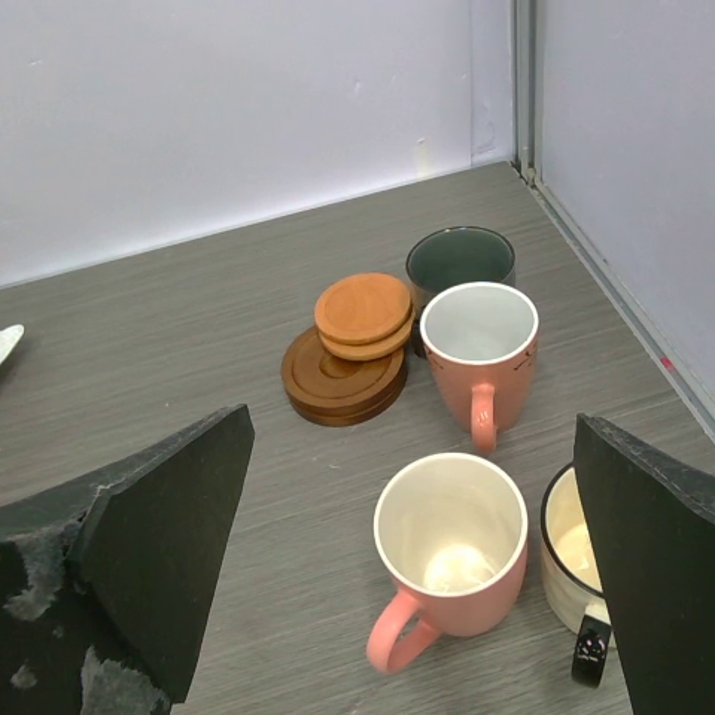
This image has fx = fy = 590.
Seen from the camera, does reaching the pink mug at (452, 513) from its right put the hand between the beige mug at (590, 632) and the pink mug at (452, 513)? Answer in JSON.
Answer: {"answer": "yes"}
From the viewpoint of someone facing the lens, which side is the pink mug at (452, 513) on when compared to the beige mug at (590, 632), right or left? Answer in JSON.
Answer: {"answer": "right"}
